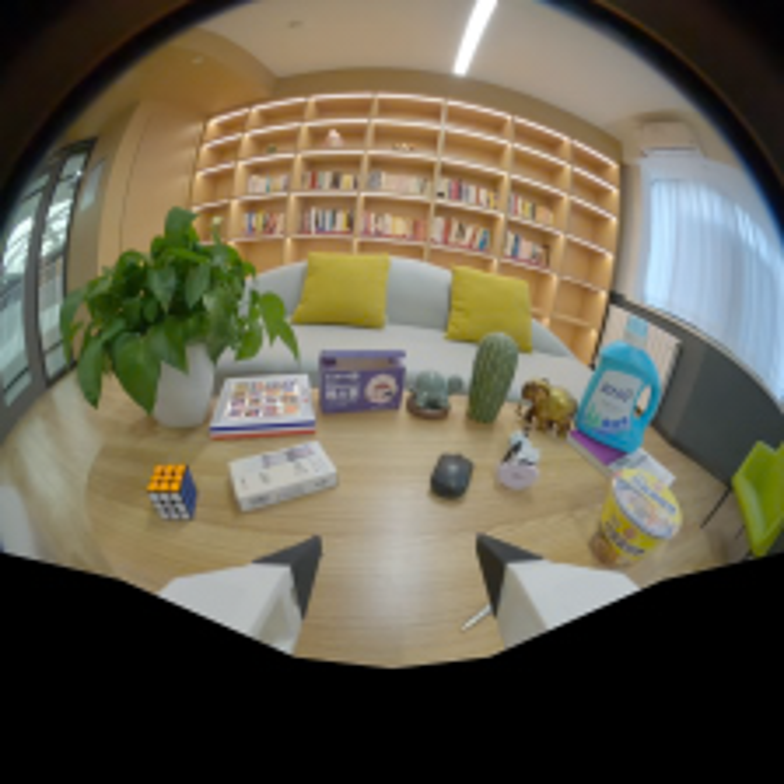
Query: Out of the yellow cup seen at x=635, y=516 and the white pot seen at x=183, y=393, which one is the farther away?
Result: white pot
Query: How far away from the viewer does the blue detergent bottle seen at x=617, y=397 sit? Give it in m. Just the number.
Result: 0.488
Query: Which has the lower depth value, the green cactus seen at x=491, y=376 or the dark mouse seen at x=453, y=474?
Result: dark mouse
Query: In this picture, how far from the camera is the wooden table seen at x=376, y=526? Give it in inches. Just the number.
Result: 14.0
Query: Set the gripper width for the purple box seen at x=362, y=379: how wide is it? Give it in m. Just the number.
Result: 0.161
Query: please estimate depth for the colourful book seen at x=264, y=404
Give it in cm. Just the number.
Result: 53.0
